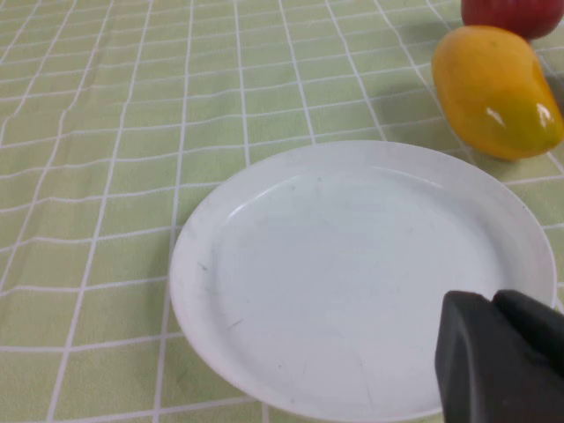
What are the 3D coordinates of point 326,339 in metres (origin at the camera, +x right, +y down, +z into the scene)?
(0.023, 0.057, 0.251)

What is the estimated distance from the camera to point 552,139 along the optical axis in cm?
30.2

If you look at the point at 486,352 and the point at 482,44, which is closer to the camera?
the point at 486,352

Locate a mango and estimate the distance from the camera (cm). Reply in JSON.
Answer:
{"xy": [495, 89], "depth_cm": 30.6}

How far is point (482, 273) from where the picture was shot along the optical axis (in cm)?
26.8

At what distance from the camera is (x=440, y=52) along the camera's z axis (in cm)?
36.2

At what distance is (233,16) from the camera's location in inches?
22.22

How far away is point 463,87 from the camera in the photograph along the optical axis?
321 millimetres

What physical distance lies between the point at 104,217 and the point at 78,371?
11.3 centimetres

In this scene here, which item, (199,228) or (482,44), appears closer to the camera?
(199,228)

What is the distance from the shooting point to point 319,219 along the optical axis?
12.27 inches

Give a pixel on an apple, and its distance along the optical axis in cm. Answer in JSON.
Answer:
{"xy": [515, 14], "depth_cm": 40.6}

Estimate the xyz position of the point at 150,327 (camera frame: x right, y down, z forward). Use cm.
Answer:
(-6.5, 5.5, 27.2)

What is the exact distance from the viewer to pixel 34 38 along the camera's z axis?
0.58 meters

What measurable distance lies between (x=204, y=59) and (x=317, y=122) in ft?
0.52

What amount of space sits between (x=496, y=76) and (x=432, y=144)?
63mm

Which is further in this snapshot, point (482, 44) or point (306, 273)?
point (482, 44)

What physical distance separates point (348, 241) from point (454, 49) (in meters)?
0.15

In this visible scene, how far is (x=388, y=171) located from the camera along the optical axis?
0.33 metres
